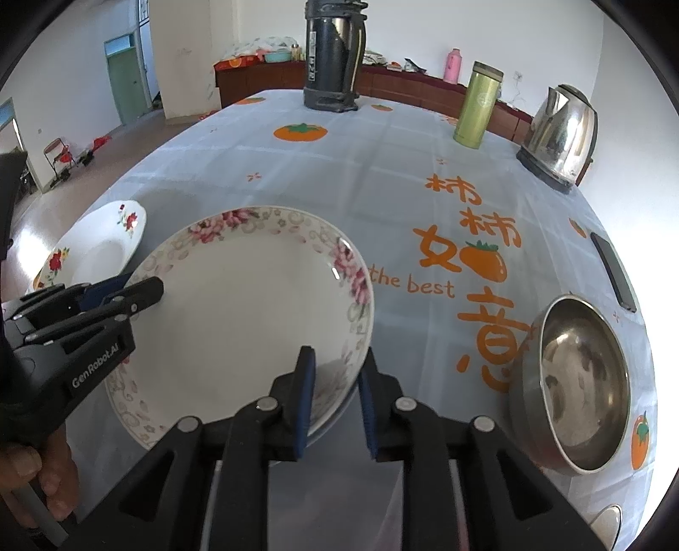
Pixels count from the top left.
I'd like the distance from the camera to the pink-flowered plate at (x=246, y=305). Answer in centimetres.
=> 16.7 cm
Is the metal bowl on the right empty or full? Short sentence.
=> The metal bowl is empty.
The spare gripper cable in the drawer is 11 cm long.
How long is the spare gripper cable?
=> 11 cm
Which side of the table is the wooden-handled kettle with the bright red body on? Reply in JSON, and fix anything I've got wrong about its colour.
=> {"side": "right", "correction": "the kettle is shiny silver metal with a dark handle, not red with a wooden one"}
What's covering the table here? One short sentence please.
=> A pale grey-blue tablecloth printed with orange fruit and lettering covers it.
